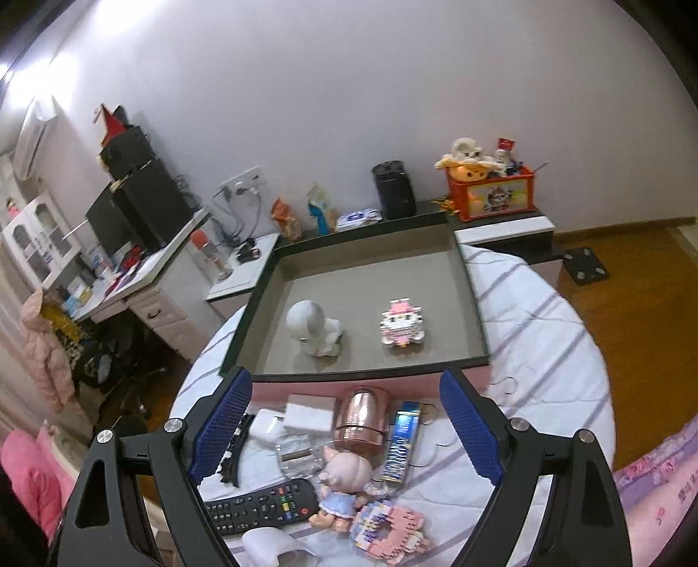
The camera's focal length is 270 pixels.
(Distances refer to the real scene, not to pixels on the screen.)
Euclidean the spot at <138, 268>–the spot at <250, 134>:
785 millimeters
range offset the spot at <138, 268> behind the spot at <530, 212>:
148 millimeters
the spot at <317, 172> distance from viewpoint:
1064 millimeters
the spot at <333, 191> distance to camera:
1123 millimeters
